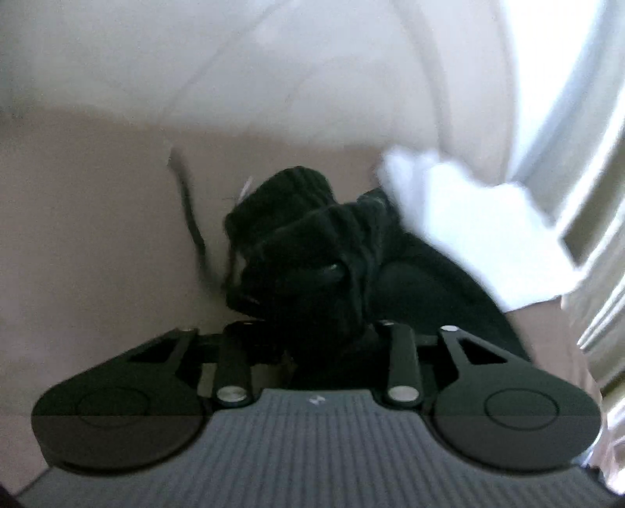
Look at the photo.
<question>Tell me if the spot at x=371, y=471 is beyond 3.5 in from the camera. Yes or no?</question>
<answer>No.</answer>
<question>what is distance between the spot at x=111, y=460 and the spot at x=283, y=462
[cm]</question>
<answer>Somewhere around 3.5 cm.</answer>
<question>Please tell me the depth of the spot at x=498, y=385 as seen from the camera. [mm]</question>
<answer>Depth: 57 mm.</answer>
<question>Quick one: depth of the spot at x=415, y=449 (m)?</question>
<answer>Close to 0.045 m.</answer>
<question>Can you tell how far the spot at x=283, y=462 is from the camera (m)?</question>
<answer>0.044 m.</answer>
